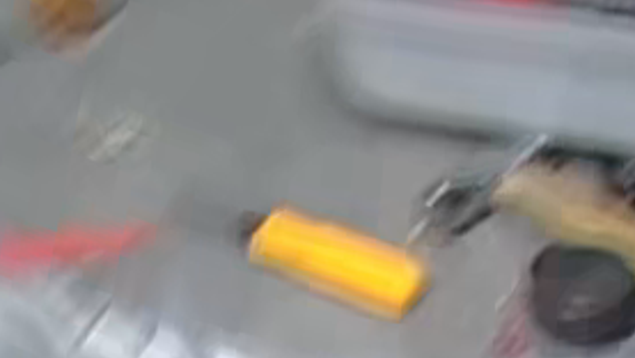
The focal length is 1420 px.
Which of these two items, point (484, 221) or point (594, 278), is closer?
point (594, 278)

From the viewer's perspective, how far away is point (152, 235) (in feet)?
1.748

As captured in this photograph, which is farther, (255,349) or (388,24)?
(388,24)

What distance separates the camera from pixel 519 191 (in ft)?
1.748

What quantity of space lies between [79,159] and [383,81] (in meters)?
0.133

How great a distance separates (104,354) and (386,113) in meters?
0.168

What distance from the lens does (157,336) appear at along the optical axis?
49.9 centimetres

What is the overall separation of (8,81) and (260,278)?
20.8 cm

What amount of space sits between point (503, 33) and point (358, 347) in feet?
0.454

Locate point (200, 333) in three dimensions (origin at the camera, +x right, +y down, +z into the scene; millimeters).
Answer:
(-40, 54, 499)

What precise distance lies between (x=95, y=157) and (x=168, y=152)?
1.51 inches

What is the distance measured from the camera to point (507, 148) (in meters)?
0.568

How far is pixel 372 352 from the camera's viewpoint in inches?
19.14

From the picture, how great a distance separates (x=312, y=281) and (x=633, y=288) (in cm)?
11.7

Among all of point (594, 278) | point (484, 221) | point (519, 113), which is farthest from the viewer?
point (519, 113)

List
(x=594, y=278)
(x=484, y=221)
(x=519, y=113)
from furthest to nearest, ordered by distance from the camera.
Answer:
(x=519, y=113) > (x=484, y=221) > (x=594, y=278)

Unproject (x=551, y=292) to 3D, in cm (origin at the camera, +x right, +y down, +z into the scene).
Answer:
(8.1, 3.9, 48.5)

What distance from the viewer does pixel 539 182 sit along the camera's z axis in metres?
0.531

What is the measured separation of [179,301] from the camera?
50.2 centimetres

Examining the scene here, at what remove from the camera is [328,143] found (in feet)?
1.955

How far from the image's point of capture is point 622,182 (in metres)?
0.536

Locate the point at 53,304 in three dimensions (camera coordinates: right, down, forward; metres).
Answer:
(-0.091, 0.043, 0.502)
